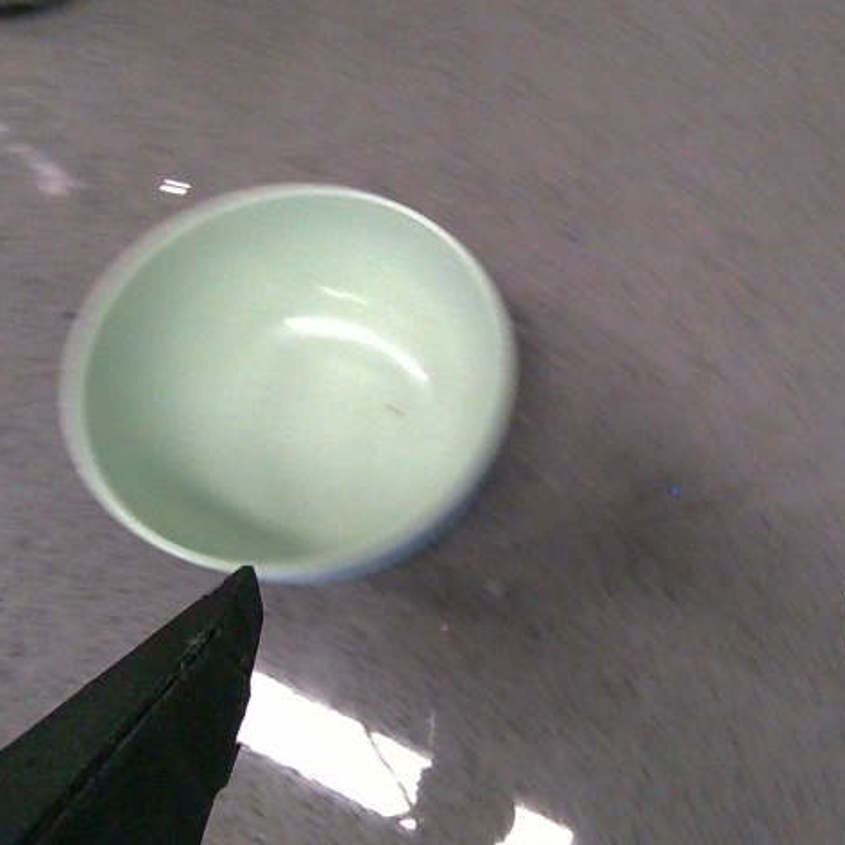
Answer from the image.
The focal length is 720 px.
The green bowl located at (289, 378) sideways from the fingers: how far, in centimetres? A rough figure will do.
8 left
Along the direction of approach, how far does the green bowl lie ahead of the tips, in centimetres? A rough figure will do. Just the number.
17
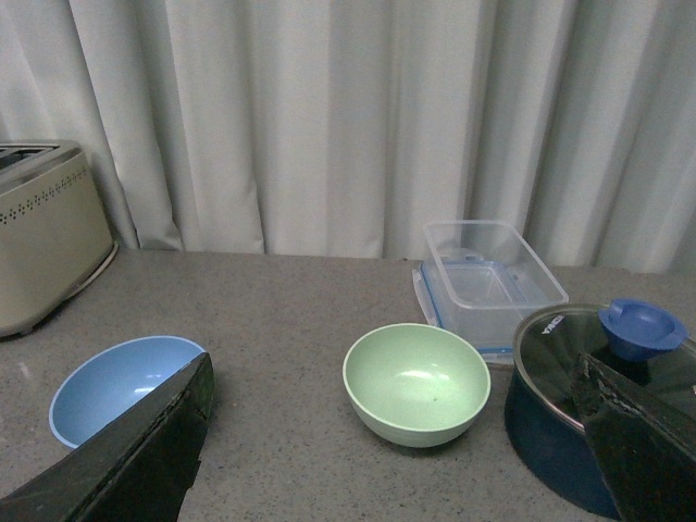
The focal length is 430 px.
The blue bowl located at (122, 374) sideways from the fingers: how far, in centimetres? A rough figure will do.
23 left
Along the direction of approach, how far does the green bowl located at (417, 381) lie ahead of the tips, in centimetres? A rough figure will do. Just the number.
25
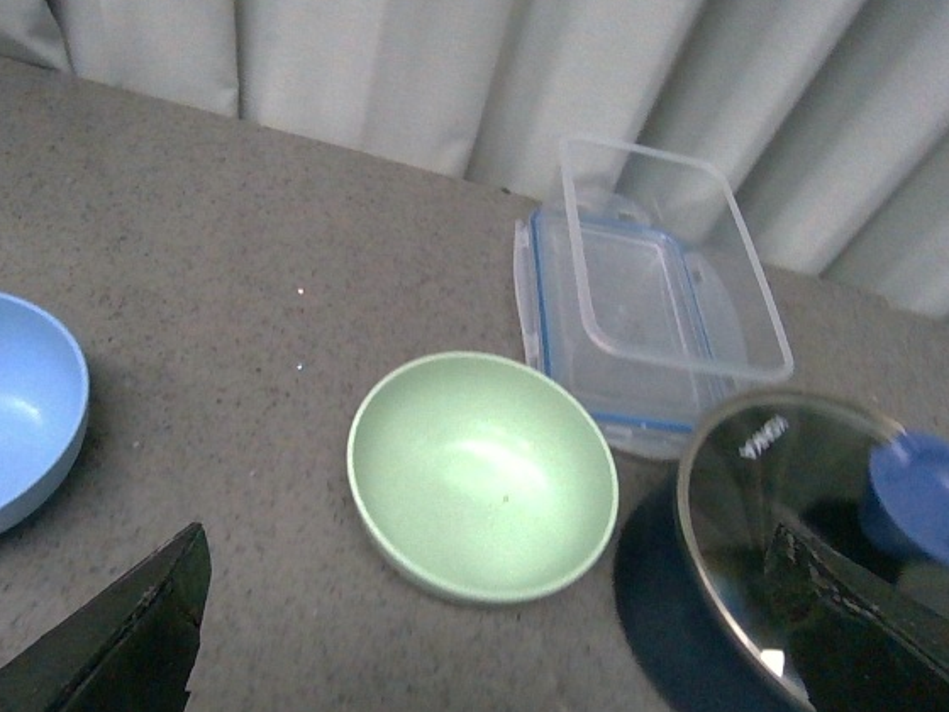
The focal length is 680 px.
Along the direction of approach, how far does the green bowl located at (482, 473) lie ahead of the tips, in centimetres? A rough figure will do. Just the number.
22
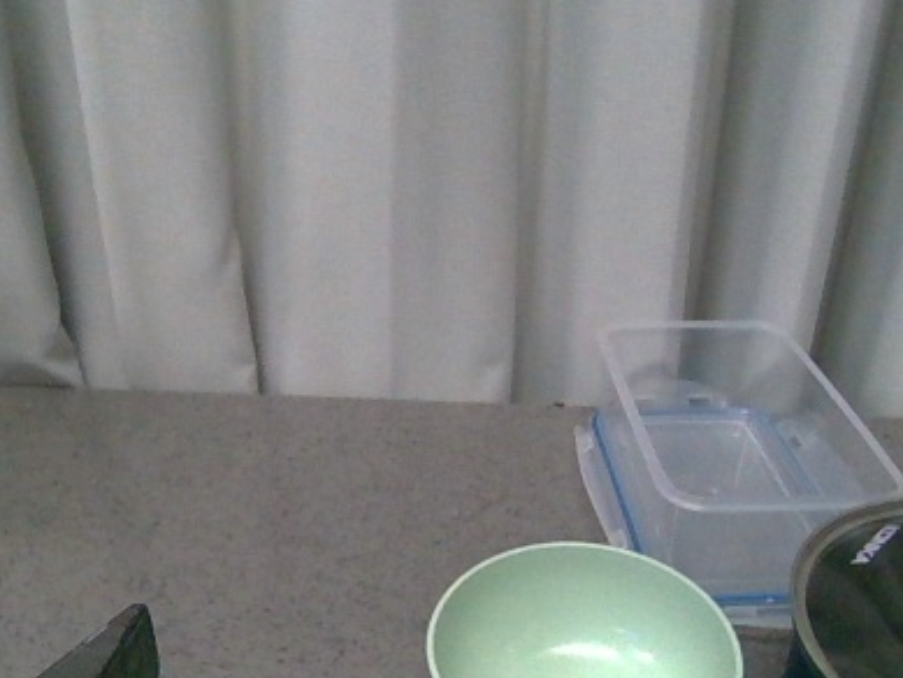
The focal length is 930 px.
Along the direction of approach, how far does the green bowl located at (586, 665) lie ahead of the tips, in centimetres? A rough figure will do. Just the number.
25
